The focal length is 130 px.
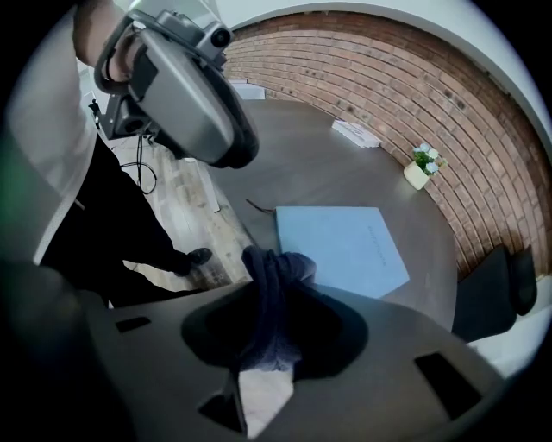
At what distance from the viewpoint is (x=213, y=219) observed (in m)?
0.99

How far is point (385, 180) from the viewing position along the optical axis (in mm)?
329

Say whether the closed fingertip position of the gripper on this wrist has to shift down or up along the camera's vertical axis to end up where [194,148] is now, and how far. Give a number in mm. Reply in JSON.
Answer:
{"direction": "up", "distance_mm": 87}

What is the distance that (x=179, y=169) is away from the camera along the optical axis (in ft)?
3.96

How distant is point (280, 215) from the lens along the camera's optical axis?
0.18m

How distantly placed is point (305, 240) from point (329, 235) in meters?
0.04

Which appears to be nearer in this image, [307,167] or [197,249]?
[307,167]

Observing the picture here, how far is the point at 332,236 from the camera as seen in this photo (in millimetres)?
175

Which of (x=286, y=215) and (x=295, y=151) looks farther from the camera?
(x=295, y=151)

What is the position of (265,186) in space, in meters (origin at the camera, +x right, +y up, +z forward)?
(-0.017, 0.054, 0.214)

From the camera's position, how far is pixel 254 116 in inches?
15.44

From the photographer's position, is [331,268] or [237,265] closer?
[331,268]

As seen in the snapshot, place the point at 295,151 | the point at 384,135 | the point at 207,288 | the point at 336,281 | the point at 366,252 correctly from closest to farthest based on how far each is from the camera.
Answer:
the point at 336,281, the point at 366,252, the point at 295,151, the point at 384,135, the point at 207,288

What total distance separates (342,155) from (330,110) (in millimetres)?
580

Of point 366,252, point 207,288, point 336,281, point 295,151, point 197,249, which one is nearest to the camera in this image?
point 336,281

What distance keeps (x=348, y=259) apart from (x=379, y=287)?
0.07 metres

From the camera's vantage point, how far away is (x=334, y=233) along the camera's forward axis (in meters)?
0.18

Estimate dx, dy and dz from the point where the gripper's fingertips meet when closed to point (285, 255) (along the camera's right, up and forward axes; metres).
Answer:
(0.016, 0.020, 0.007)

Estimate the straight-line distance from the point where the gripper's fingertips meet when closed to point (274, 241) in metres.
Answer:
0.07

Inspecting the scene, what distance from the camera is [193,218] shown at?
0.96m

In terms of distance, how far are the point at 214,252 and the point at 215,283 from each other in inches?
8.50

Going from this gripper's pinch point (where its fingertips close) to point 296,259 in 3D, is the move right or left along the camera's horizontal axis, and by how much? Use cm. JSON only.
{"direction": "right", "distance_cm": 2.6}

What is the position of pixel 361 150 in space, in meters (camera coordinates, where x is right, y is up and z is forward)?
(0.329, 0.262, 0.411)

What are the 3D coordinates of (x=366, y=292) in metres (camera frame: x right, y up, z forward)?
(0.120, -0.096, 0.137)

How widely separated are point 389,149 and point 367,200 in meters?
0.56

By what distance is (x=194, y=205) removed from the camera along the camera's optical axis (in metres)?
1.02

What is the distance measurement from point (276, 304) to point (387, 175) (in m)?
0.52
